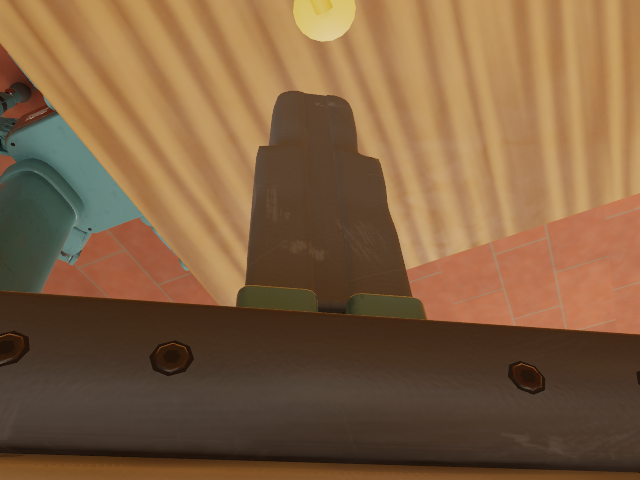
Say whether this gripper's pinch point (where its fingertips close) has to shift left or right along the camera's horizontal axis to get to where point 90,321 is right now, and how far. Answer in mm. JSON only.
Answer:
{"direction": "left", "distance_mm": 23}

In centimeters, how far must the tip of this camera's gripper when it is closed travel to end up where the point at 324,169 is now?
3.9

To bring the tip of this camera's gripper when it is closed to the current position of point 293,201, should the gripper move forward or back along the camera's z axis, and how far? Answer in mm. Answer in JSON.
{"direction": "back", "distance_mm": 48}

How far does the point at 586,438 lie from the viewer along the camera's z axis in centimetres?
6.2

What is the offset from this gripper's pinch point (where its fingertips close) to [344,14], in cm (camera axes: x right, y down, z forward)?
(1.8, -10.1, 15.8)

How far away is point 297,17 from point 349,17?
30 millimetres

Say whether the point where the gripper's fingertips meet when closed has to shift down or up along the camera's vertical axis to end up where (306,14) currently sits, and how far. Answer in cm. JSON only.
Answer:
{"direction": "up", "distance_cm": 10.1}

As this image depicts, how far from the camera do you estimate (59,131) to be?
1061 mm

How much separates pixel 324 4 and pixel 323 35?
0.018m

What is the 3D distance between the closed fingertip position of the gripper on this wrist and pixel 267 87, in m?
0.303

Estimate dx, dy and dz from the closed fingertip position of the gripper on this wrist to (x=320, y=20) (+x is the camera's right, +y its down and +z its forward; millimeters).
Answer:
(4, -98, 159)

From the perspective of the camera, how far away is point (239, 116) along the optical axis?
452 millimetres

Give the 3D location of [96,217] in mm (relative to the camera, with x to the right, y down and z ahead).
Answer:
(-501, -50, 1202)

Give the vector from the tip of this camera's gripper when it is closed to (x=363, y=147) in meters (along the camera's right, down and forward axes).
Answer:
(0.042, -0.054, 0.325)

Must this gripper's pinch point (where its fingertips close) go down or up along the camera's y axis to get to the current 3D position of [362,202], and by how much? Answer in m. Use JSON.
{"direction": "down", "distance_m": 0.021}

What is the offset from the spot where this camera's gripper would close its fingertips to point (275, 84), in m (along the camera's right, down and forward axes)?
(-0.032, -0.098, 0.284)

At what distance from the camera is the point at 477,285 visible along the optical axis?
1783mm

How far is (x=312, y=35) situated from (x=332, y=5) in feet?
0.068

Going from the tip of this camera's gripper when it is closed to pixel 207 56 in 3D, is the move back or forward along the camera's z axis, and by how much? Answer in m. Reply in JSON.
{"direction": "forward", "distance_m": 0.266}

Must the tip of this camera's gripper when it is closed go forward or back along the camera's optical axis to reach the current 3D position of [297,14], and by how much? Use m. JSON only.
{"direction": "forward", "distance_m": 0.157}
